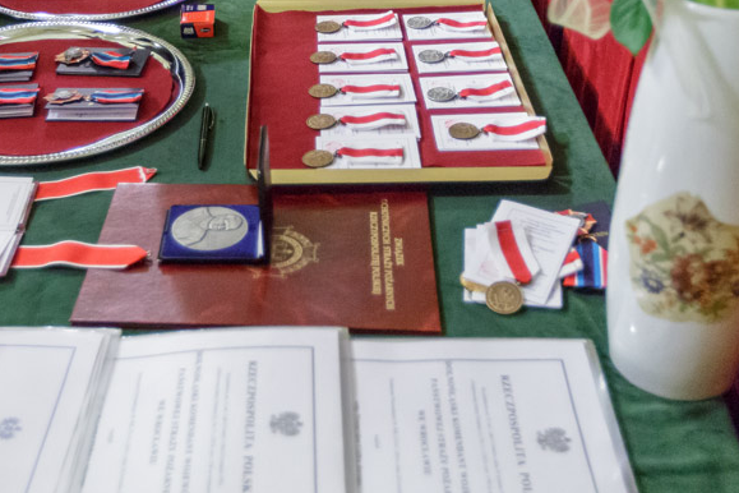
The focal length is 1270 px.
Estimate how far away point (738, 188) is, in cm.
79.5
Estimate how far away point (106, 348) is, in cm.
91.3
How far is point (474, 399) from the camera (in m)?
0.87
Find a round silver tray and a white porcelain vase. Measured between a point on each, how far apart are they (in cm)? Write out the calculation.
Round silver tray: at (27, 36), depth ≈ 130.1 cm
White porcelain vase: at (701, 193), depth ≈ 80.0 cm
Difference across the image ≈ 54.9 cm
Depth difference = 130.1 - 80.0 = 50.1 cm
Distance = √(difference across the image² + depth difference²) = √(54.9² + 50.1²) = 74.3 cm
